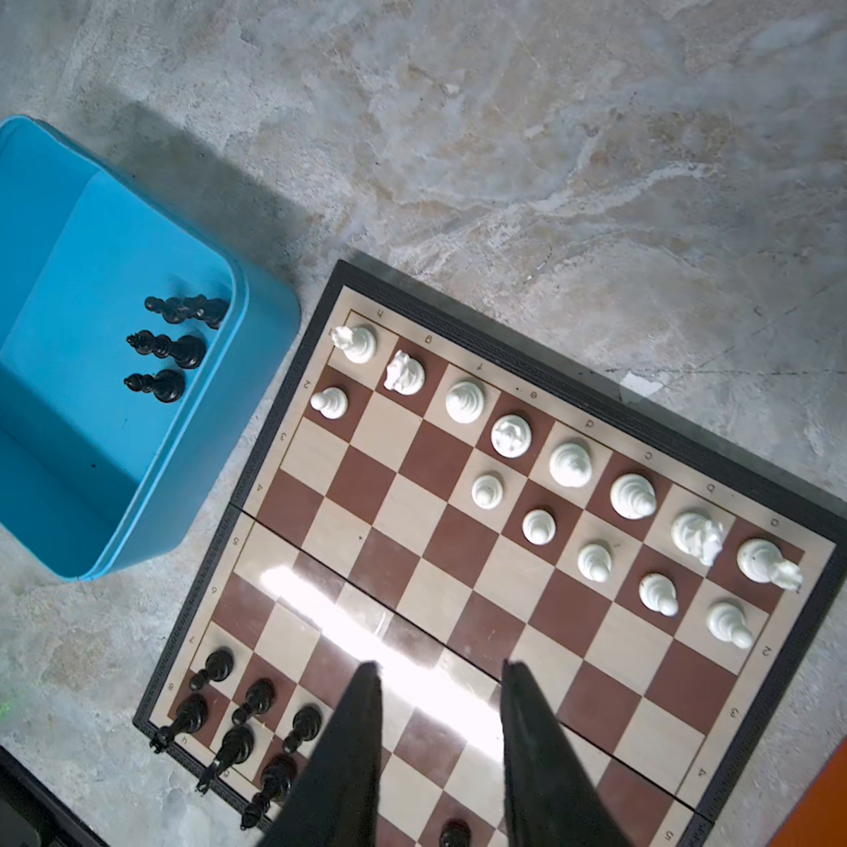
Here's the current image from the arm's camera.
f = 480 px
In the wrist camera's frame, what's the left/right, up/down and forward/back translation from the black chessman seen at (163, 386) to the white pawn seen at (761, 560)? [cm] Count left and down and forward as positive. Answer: (-31.1, 7.7, -7.7)
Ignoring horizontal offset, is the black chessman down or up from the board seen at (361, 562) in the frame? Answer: up
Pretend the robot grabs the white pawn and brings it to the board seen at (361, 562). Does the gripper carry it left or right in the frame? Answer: left
